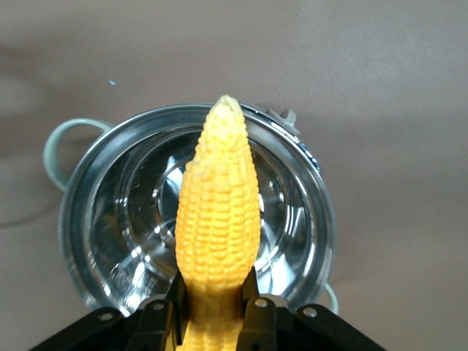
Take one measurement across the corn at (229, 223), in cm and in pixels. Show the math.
Actual size: about 4.1 cm
Opposite edges: (176, 223), (259, 223)
Size in the image = 259 - 176 = 83 px
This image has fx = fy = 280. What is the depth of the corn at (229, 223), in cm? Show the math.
Distance from the camera = focal length * actual size / size in the image = 280 * 4.1 / 83 = 13.8 cm
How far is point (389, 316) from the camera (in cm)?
40.6
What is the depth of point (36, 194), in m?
0.373
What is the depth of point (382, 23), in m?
0.328
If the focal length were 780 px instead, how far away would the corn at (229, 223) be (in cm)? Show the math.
Distance from the camera = focal length * actual size / size in the image = 780 * 4.1 / 83 = 38.5 cm
